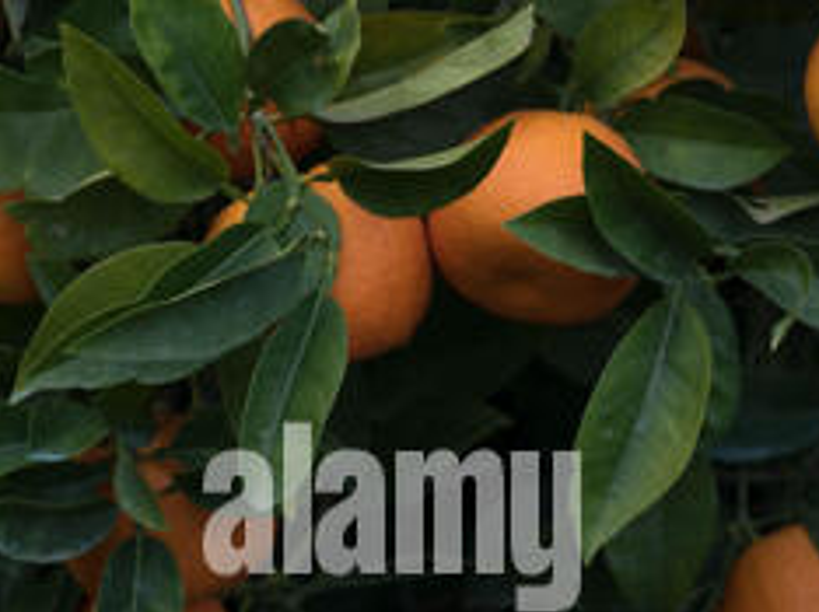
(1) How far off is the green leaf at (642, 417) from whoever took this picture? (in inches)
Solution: 43.1 inches.
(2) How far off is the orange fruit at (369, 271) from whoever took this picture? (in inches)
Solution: 43.8 inches.
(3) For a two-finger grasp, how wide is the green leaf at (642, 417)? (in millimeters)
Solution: 36 millimeters.
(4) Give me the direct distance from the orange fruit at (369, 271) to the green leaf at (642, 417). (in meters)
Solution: 0.100 meters.
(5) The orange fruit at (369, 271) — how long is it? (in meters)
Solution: 0.072 meters.
